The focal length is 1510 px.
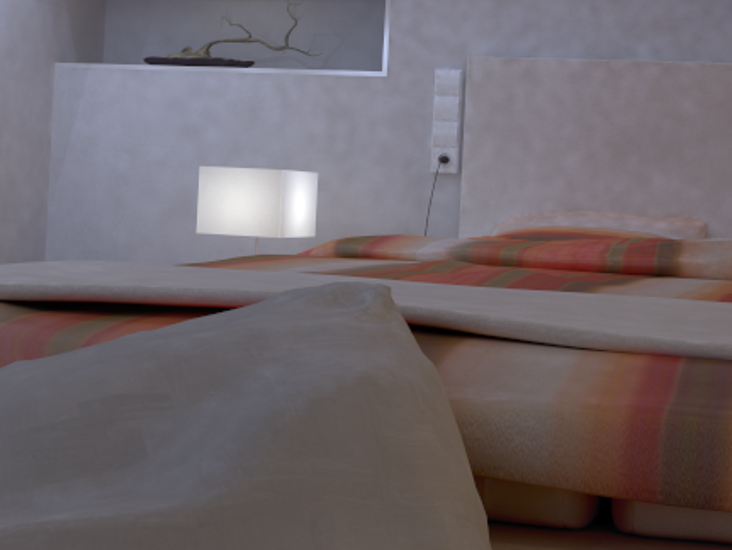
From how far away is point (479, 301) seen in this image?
146 centimetres

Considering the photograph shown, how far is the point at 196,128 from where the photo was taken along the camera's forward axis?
14.3 ft

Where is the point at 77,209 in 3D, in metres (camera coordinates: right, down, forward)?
(-0.85, -0.19, 4.49)

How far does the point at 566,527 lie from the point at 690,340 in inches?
7.2

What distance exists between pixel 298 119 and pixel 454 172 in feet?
1.59

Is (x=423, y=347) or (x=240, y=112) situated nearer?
(x=423, y=347)

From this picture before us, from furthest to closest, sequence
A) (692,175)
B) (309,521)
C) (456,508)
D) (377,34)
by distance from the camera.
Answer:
(377,34), (692,175), (456,508), (309,521)

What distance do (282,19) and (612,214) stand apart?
1302 millimetres

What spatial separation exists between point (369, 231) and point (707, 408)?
10.3 feet

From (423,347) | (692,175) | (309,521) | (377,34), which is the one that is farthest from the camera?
(377,34)

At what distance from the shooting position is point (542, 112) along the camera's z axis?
13.0ft

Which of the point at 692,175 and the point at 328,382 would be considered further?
the point at 692,175

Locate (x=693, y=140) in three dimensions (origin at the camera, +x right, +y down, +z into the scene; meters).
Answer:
(0.85, -0.35, 3.85)

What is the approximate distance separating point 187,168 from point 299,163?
0.34 metres

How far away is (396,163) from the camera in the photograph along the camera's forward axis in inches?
165

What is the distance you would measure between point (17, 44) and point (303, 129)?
0.84m

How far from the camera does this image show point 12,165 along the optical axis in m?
4.31

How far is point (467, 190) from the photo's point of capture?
159 inches

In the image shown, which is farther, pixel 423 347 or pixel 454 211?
pixel 454 211

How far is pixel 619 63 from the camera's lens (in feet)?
12.8

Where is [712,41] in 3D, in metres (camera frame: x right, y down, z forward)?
(0.92, -0.62, 3.92)

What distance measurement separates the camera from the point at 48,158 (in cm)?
450

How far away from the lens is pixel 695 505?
1.08 meters
